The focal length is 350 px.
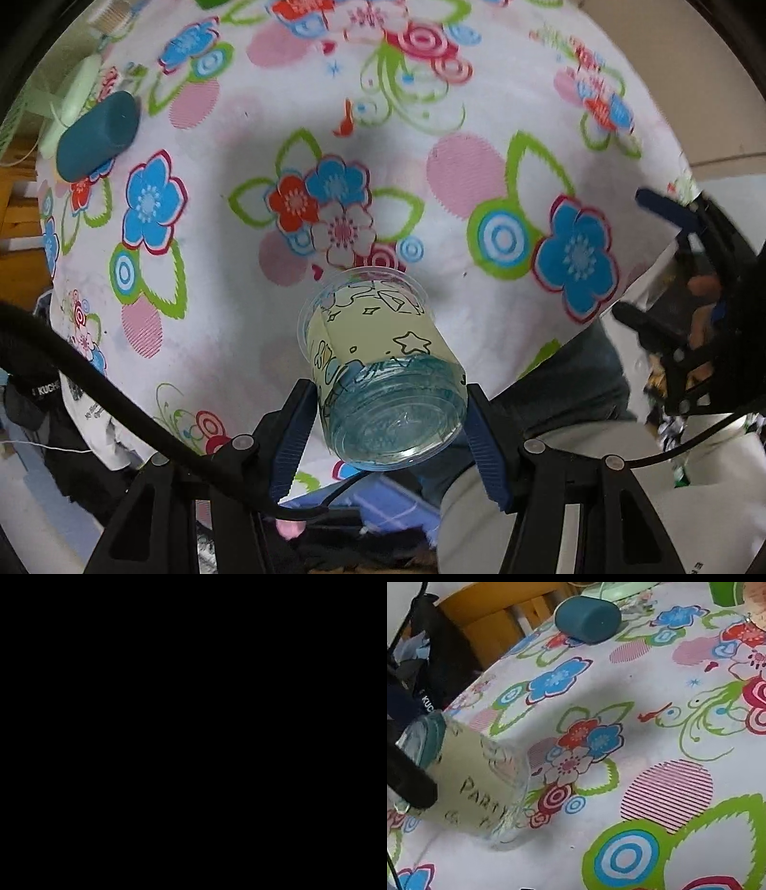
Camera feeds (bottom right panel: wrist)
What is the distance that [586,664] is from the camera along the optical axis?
42.5cm

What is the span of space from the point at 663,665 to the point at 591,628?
0.15 m

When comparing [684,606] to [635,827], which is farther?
[684,606]

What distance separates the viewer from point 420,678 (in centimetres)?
103.5

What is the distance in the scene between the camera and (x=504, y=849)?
24.2 centimetres

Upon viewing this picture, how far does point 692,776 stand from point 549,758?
0.427 feet

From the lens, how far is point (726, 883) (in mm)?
150

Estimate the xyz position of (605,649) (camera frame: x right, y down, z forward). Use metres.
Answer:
(0.032, -0.108, 0.439)

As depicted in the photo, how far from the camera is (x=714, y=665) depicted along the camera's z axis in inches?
12.08

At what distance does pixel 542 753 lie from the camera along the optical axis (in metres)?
0.32

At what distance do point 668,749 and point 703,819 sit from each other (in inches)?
2.78

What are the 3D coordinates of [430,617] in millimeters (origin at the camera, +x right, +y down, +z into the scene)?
(-487, -388, 1038)

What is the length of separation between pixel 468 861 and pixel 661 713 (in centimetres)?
19.1

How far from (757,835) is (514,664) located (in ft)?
1.52

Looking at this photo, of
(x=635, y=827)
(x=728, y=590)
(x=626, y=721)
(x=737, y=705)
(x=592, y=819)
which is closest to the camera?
(x=635, y=827)

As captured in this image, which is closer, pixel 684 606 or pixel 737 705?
pixel 737 705

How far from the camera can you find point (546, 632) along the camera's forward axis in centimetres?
62.2

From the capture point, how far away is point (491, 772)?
20.8cm

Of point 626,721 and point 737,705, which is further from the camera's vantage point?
point 626,721

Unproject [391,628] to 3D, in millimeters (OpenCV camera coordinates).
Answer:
(-867, -511, 1419)

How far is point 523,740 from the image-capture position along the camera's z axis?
1.148ft

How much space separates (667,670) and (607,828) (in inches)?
7.29

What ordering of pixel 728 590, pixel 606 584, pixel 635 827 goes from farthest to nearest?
pixel 606 584 → pixel 728 590 → pixel 635 827
